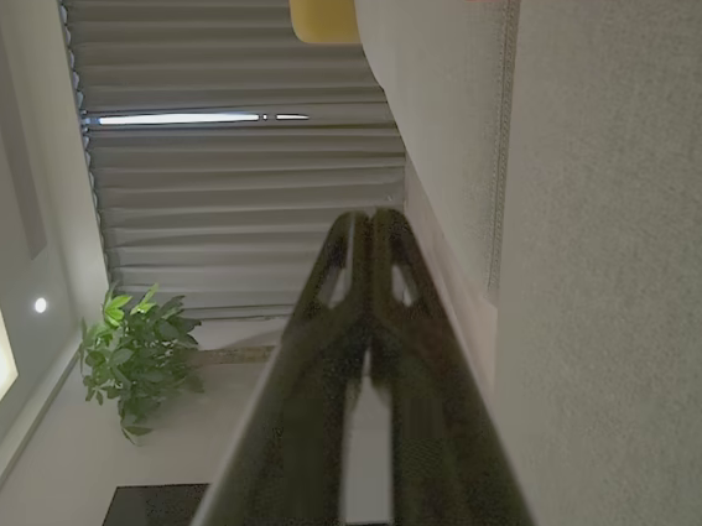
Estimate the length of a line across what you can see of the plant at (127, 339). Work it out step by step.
Physical span ≈ 63.2 cm
Edges: (104, 309), (171, 396)
Apparent span = √((171 − 104)² + (396 − 309)²) = 110 px
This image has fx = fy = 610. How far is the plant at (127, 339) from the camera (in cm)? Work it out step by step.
Distance = focal length × physical span / apparent span = 610 × 63.2 / 110 = 350.5 cm
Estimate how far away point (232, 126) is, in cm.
386.3
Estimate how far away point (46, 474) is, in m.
3.106
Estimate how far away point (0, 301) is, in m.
3.305
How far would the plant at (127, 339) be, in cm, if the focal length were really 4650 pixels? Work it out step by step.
Distance = focal length × physical span / apparent span = 4650 × 63.2 / 110 = 2671.6 cm
